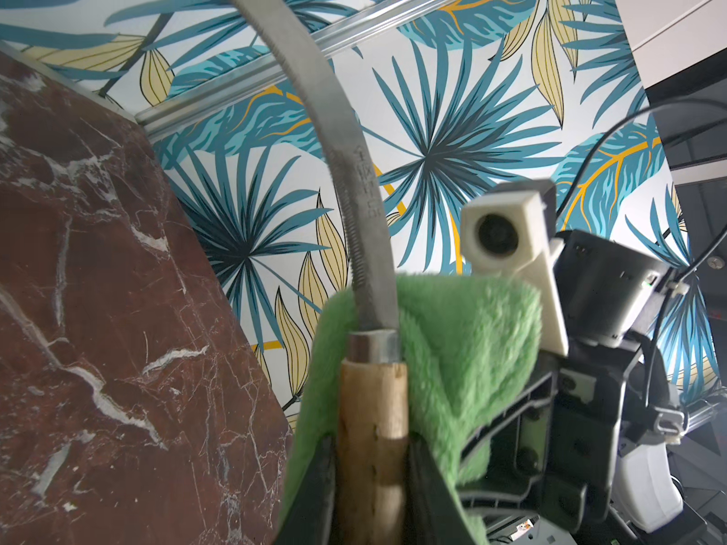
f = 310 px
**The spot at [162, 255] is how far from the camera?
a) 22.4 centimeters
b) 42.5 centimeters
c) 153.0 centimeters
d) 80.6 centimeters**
b

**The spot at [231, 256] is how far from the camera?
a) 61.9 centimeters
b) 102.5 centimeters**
a

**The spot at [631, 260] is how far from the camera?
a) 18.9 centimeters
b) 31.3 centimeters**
a

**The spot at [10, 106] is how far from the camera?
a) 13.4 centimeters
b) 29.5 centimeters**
b

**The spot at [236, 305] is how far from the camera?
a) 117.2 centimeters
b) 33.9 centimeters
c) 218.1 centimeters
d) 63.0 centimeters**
d

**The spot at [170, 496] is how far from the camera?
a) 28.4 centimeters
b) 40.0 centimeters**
a

